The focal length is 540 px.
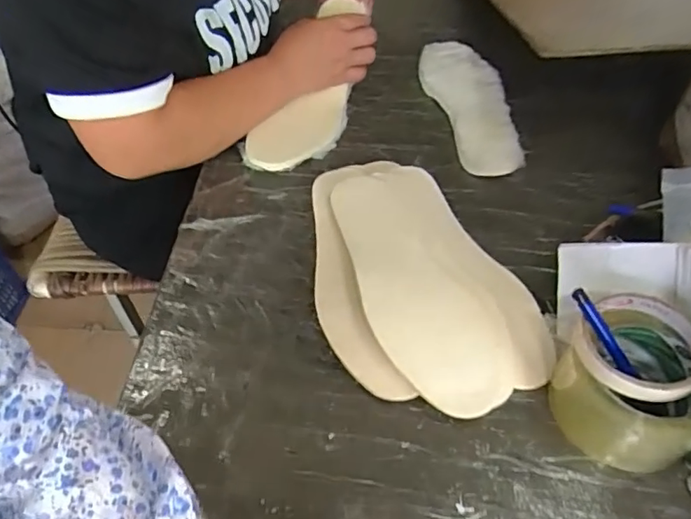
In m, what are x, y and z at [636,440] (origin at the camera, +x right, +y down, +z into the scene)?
(0.206, 0.131, 0.398)

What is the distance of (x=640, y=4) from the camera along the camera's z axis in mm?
818

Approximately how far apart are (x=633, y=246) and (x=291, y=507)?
0.34 metres

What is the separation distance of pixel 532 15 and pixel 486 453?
643 mm

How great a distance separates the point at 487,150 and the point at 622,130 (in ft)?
0.56

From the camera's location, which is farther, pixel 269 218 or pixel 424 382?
pixel 269 218

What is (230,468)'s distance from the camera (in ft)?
1.33

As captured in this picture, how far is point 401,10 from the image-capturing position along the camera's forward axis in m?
0.87

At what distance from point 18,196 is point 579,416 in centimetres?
149.6

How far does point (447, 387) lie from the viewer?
0.44 meters

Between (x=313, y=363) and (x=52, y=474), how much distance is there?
0.25 metres

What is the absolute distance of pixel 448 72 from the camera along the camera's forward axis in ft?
2.51

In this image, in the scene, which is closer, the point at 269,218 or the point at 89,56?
the point at 89,56

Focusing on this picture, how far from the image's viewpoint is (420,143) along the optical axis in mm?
684

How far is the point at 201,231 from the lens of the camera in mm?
569

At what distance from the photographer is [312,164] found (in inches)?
25.55

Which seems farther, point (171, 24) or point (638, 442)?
point (171, 24)

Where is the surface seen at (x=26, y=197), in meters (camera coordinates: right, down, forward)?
(-0.885, -0.171, 1.422)

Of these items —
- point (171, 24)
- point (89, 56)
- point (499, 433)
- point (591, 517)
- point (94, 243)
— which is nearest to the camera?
point (591, 517)

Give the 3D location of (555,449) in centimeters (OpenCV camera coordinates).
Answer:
(16.3, 14.9, 42.8)

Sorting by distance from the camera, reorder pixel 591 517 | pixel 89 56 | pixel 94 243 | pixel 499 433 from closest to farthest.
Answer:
pixel 591 517
pixel 499 433
pixel 89 56
pixel 94 243

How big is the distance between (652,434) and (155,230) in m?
0.55

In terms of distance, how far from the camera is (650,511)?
15.67 inches
